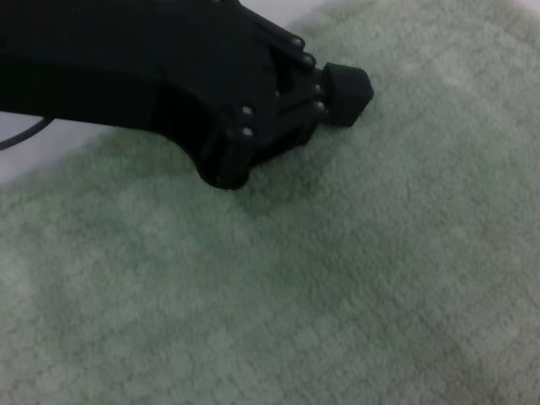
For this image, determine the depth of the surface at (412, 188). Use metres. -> 0.263 m, roughly.
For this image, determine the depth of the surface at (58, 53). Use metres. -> 0.181 m, roughly.
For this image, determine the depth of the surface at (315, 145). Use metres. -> 0.273 m, roughly.
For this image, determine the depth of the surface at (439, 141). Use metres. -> 0.274 m, roughly.
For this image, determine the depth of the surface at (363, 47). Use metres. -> 0.298 m, roughly.
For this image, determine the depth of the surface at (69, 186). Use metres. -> 0.262 m, roughly.
